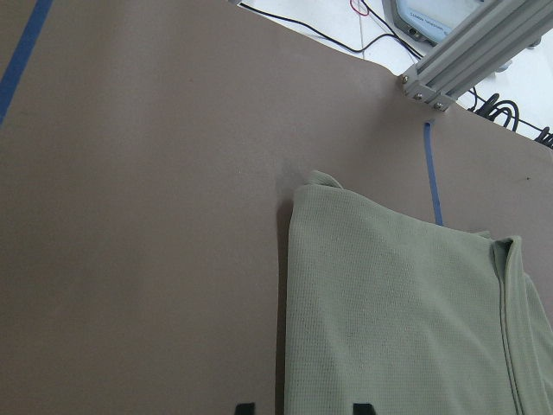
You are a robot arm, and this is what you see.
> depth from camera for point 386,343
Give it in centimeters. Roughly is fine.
33 cm
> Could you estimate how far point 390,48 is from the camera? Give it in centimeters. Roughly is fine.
71 cm
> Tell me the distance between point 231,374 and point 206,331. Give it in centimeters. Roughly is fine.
3 cm
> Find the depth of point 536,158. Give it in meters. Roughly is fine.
0.58 m
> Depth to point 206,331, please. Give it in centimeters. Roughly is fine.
27 cm
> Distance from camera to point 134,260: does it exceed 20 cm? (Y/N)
Y
